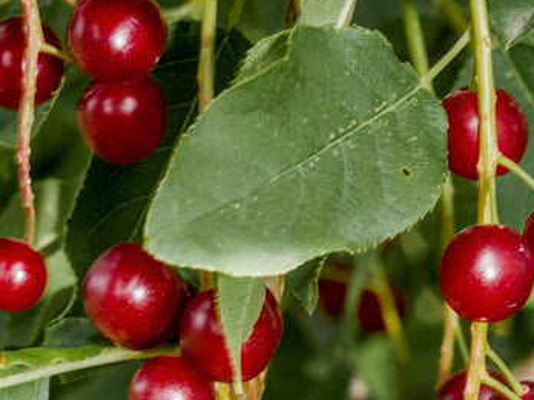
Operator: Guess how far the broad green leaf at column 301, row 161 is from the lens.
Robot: about 5.8 inches
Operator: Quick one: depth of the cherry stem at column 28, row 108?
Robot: about 6.2 inches
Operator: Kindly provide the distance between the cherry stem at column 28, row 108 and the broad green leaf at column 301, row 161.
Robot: about 1.1 inches
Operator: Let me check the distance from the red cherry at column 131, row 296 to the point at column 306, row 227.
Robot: about 0.8 inches
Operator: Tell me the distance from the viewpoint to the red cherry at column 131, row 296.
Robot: about 6.2 inches
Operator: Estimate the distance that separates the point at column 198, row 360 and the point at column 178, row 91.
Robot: about 1.3 inches
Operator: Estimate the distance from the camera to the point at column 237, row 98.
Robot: about 5.7 inches
